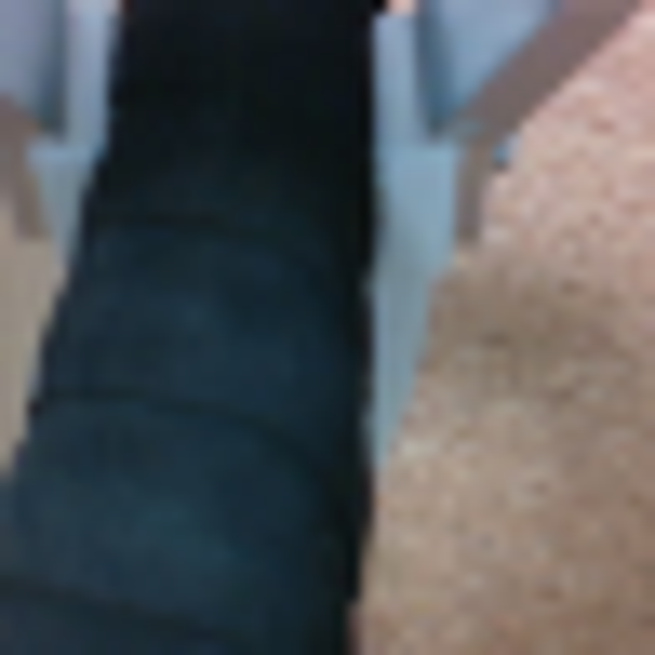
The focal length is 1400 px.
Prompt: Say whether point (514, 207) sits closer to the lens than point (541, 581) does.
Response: no

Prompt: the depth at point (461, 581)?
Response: 26.9cm

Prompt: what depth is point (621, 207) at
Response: 31.8cm

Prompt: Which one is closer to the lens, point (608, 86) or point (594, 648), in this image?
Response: point (594, 648)

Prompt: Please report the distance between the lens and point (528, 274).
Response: 31.1cm

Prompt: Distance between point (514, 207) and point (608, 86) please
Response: 4.2cm

